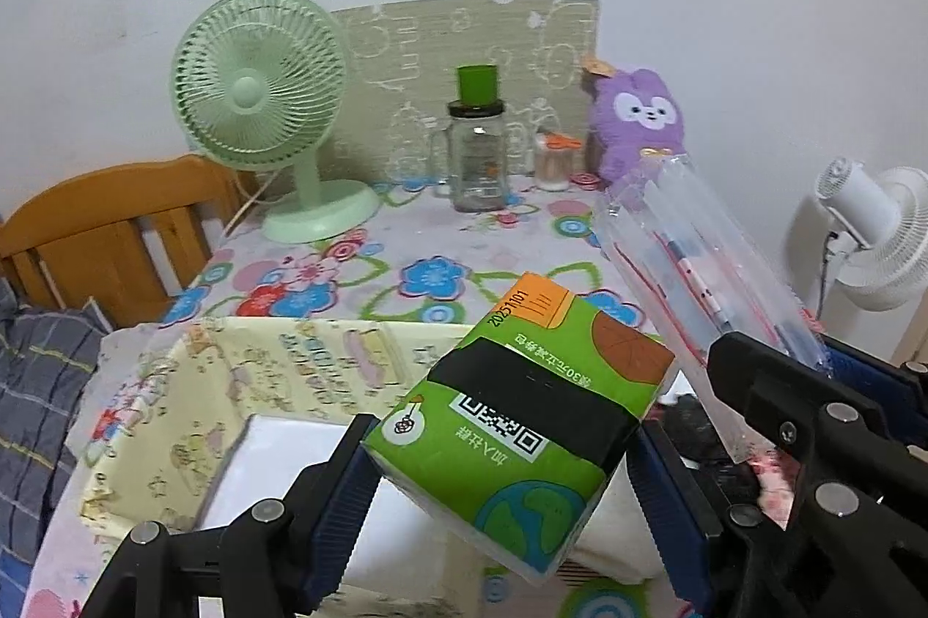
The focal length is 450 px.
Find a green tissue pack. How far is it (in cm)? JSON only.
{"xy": [508, 442], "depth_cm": 9.8}
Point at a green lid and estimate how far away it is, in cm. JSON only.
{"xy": [476, 79], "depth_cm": 49.0}
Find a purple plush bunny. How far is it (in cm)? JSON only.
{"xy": [635, 112], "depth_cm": 55.7}
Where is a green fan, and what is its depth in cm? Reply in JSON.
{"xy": [260, 72], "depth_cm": 36.7}
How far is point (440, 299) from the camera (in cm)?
42.6
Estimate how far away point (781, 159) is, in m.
0.69
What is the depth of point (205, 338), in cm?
24.7
